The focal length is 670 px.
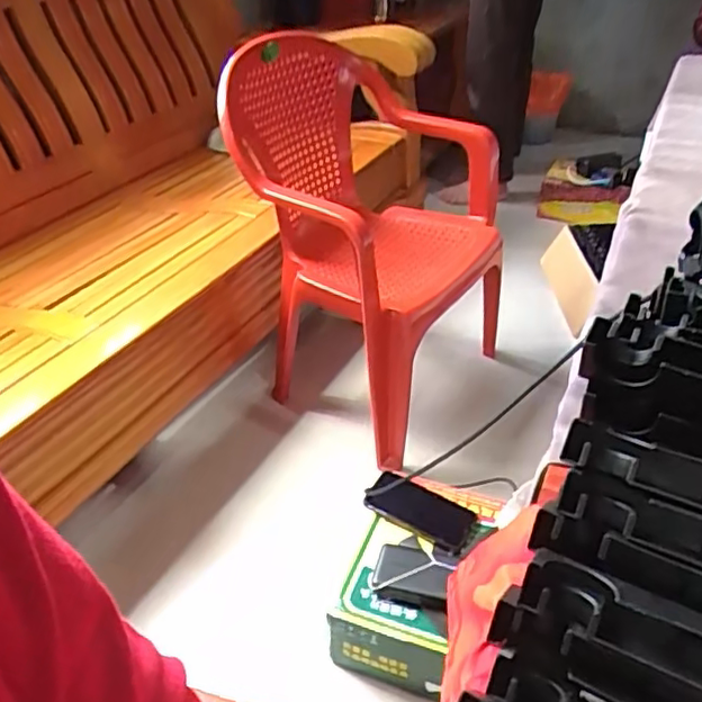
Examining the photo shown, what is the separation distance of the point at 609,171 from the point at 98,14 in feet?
5.054

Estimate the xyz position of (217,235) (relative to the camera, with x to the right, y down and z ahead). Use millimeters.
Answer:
(-308, -266, 1555)

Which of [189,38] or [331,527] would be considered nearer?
[331,527]

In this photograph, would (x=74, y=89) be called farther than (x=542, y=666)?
Yes

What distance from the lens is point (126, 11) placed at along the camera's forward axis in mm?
1873

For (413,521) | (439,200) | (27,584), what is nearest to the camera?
(27,584)

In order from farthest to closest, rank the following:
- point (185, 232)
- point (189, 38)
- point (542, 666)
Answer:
1. point (189, 38)
2. point (185, 232)
3. point (542, 666)

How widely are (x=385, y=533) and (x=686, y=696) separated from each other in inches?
28.38

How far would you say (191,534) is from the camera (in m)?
1.379

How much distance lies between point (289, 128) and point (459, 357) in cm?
67.8

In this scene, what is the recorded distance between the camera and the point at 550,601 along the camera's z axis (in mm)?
332

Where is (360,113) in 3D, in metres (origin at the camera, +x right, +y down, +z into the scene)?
(0.030, -0.735, 2.079)

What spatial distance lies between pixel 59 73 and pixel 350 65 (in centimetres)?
75.2

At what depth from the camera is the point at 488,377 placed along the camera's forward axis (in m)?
1.516

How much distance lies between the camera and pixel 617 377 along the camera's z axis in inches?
15.11

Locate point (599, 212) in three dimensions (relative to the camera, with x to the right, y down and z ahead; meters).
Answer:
(0.786, -0.440, 2.133)

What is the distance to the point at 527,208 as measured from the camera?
228.0cm

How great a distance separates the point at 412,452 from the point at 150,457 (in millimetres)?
578

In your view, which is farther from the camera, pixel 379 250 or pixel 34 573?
pixel 379 250

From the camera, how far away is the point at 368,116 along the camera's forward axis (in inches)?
80.18

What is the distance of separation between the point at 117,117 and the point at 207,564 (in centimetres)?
118.5

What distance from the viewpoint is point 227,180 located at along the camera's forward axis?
187.9cm

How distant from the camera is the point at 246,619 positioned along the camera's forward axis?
1.333 m
